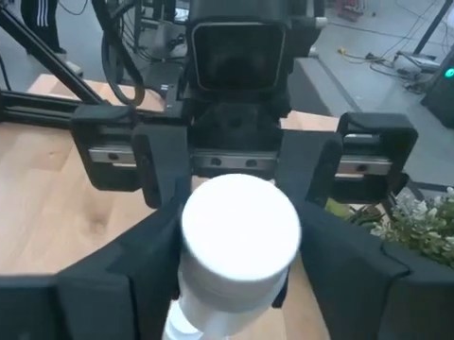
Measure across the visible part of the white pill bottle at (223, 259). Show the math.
True size ≈ 2.9 cm
Edge pixels: (182, 253), (287, 269)
Size in the image = √((287 − 182)² + (269 − 253)²) = 106 px
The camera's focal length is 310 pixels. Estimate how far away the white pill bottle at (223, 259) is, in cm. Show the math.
Distance = focal length × true size / size in the image = 310 × 2.9 / 106 = 8.5 cm
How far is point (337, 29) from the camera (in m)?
4.262
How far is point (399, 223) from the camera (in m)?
0.320
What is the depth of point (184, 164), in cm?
15.3
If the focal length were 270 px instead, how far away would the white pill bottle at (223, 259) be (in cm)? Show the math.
Distance = focal length × true size / size in the image = 270 × 2.9 / 106 = 7.4 cm
